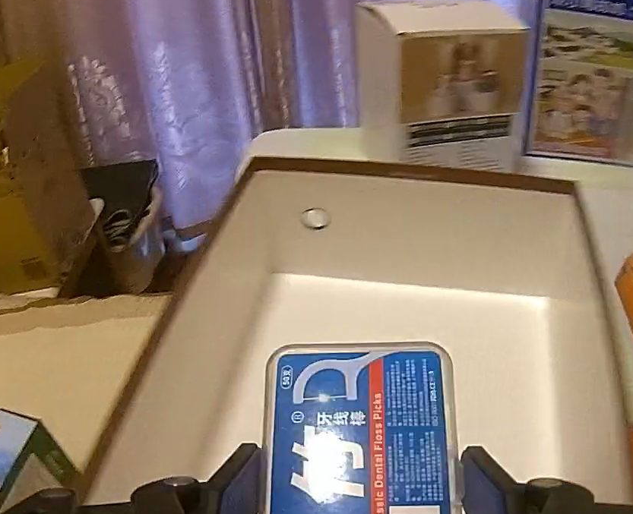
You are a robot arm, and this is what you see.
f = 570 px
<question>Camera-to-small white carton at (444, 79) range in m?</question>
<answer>It's roughly 0.50 meters from the lens.</answer>
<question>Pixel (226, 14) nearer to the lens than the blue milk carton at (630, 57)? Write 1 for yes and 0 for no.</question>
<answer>0</answer>
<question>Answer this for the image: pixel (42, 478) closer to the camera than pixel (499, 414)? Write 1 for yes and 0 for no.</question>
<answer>0</answer>
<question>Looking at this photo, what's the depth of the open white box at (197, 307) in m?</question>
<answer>Depth: 0.35 meters.</answer>
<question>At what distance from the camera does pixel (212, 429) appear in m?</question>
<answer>It's roughly 0.37 meters from the lens.</answer>
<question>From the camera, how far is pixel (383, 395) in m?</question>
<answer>0.15 meters or so.</answer>
